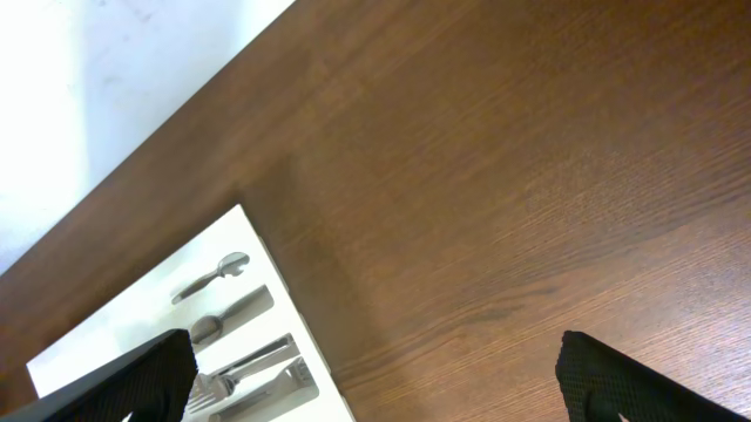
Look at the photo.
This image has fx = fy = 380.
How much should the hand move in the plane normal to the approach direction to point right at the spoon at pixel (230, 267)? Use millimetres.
Left by 176mm; down by 187mm.

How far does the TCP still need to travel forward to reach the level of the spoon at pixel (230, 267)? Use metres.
0.321m.

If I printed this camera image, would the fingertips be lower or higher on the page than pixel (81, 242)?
Lower.

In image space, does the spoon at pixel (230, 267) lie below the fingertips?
No.

